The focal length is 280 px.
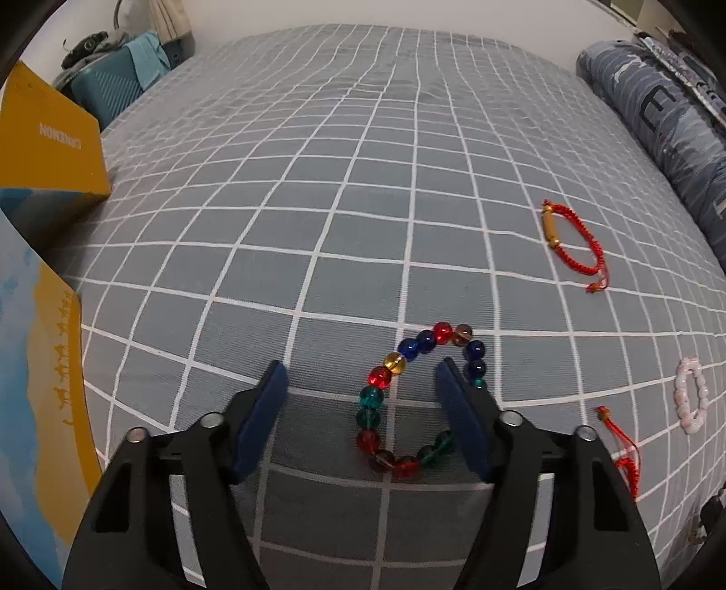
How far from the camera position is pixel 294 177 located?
0.196 meters

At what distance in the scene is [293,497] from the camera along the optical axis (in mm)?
87

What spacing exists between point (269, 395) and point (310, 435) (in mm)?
27

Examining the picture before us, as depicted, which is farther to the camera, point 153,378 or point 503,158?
point 503,158

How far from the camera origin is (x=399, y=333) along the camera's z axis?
12.7 centimetres

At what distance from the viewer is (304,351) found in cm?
12.2

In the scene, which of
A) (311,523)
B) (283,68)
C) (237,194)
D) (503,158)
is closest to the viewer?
(311,523)

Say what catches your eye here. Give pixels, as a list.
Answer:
- teal suitcase (114, 91)
- multicoloured glass-bead bracelet (380, 377)

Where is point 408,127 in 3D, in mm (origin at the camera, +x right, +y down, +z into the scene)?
(50, -180, 253)

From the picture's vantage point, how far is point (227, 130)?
0.879 feet

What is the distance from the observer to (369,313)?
132 mm

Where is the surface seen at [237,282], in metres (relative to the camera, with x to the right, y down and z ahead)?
(-0.067, -0.008, 0.141)

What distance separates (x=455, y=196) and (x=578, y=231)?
0.110 metres

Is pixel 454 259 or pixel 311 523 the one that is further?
pixel 454 259

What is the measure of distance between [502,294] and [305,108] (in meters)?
0.321

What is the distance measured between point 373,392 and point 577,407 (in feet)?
0.344

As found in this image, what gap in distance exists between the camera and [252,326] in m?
0.127

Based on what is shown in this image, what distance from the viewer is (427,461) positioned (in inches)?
3.70
